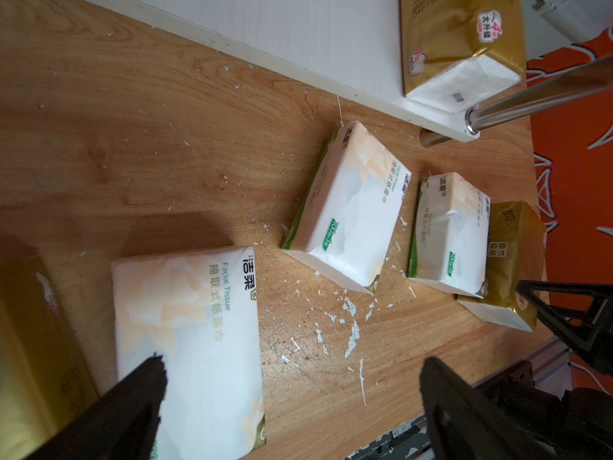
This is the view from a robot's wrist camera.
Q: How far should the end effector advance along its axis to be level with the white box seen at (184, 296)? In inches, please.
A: 2.5 inches
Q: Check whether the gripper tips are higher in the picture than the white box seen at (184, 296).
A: no
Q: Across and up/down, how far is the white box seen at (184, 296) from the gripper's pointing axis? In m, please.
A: 0.065 metres to the left, 0.023 metres down
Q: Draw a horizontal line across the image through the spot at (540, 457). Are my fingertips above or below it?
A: above
